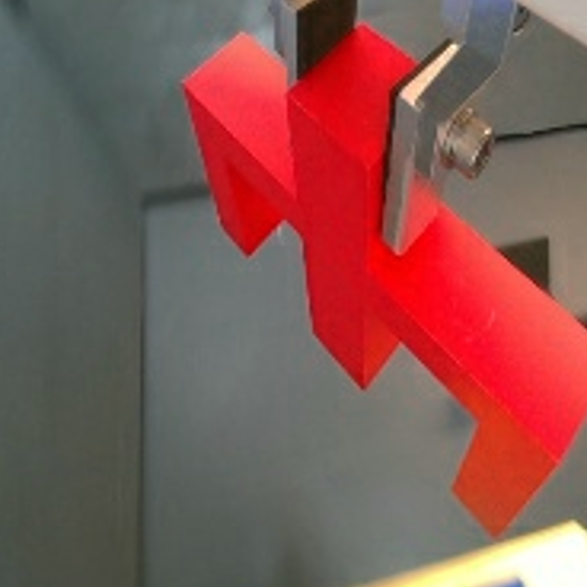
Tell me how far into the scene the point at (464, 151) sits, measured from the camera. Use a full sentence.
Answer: The camera is separated from the point at (464, 151) by 4.5 inches.
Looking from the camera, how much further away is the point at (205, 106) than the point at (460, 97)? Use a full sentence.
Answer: Compared with the point at (460, 97), the point at (205, 106) is farther from the lens by 3.2 inches.
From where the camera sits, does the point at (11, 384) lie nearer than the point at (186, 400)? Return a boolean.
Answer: True
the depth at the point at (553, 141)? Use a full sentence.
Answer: The scene depth at the point at (553, 141) is 22.8 inches.
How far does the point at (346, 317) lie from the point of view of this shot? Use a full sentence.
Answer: Looking through the camera, the point at (346, 317) is about 7.4 inches away.
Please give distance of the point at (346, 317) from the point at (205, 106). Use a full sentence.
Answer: The segment joining the point at (346, 317) and the point at (205, 106) has a length of 3.2 inches.
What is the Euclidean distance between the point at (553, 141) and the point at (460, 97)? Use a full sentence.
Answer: As the crow flies, the point at (553, 141) to the point at (460, 97) is 21.8 inches.
